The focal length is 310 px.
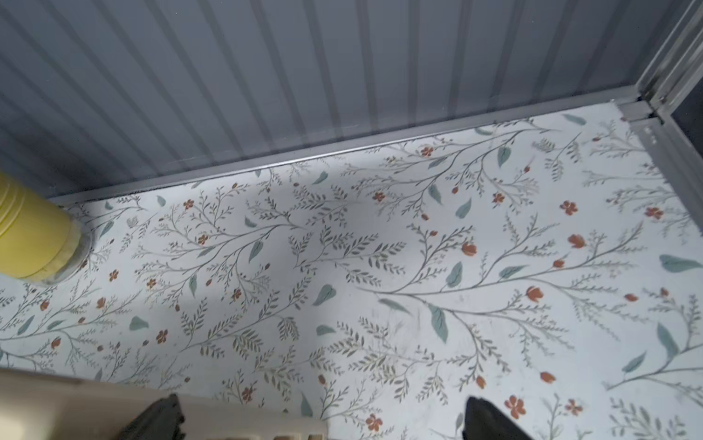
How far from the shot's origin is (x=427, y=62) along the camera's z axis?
16.51 inches

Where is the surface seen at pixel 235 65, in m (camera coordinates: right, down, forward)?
(-0.150, -0.184, 0.401)

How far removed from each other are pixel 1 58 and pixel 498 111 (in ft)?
2.16

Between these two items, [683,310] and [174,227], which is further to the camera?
[174,227]

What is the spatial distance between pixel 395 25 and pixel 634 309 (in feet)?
1.20

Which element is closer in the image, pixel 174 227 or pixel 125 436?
pixel 125 436

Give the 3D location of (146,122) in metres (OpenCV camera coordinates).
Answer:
(-0.310, -0.137, 0.455)

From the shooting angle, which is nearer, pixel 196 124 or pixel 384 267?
pixel 384 267

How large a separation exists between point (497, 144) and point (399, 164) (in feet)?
0.41

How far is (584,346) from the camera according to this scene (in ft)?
1.00

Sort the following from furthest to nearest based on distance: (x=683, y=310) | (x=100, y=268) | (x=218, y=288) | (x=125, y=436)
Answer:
(x=100, y=268) → (x=218, y=288) → (x=683, y=310) → (x=125, y=436)

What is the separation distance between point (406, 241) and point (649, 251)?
0.24 metres

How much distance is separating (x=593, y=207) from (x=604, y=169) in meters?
0.05

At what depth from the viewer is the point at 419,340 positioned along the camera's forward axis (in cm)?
32.7

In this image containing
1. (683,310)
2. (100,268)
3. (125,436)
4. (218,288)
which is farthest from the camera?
(100,268)

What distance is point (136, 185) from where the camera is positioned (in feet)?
1.72

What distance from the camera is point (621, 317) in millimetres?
312

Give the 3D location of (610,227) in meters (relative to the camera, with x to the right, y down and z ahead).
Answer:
(0.272, 0.009, 0.357)

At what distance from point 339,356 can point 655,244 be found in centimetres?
33.8

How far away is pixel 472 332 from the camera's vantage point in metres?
0.32

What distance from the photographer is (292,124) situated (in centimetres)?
47.8

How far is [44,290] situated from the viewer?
1.443ft

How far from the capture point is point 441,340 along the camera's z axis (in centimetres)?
32.5
